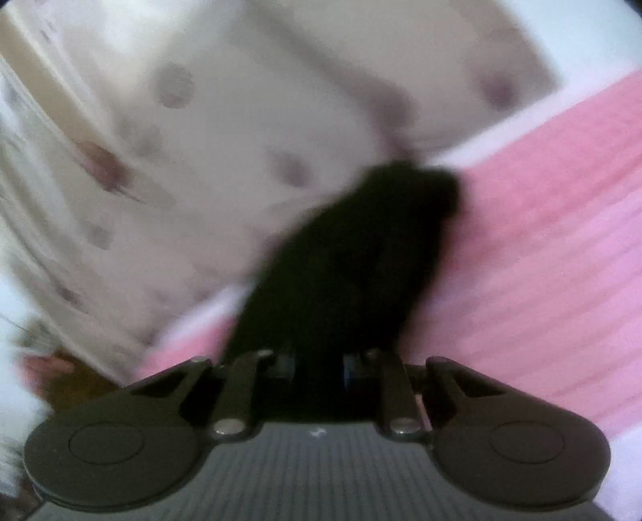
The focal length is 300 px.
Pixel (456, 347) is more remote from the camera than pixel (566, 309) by five centimetres.
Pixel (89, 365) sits ninety-one centimetres from the camera.
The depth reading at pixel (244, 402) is six centimetres.
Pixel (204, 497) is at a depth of four centimetres.
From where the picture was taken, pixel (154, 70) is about thirty-four centimetres away.
